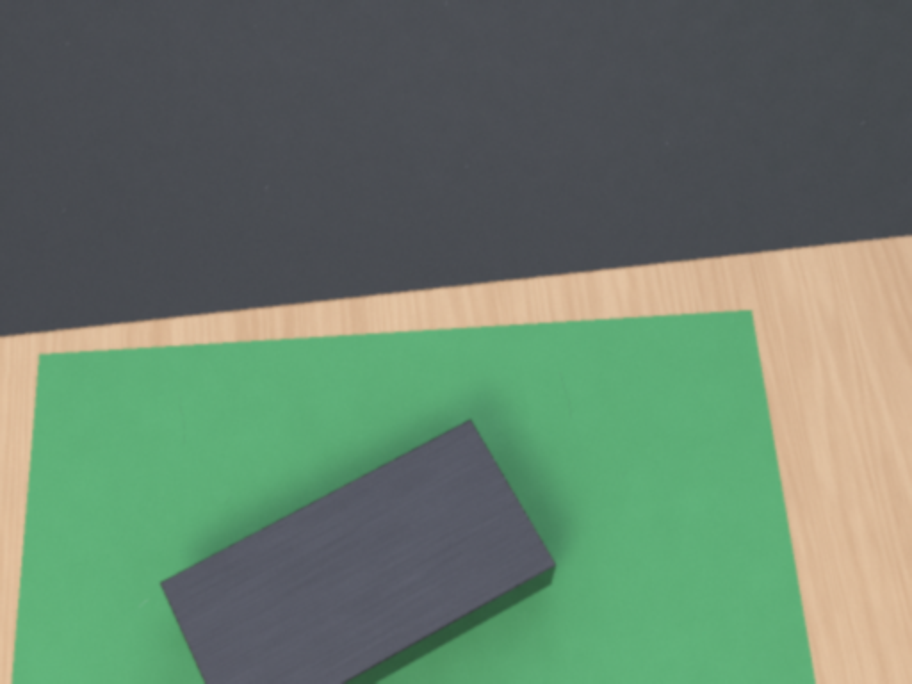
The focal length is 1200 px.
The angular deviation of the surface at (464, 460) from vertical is 90°.
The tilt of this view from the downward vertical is 23°.
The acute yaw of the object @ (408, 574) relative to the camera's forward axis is 64°.
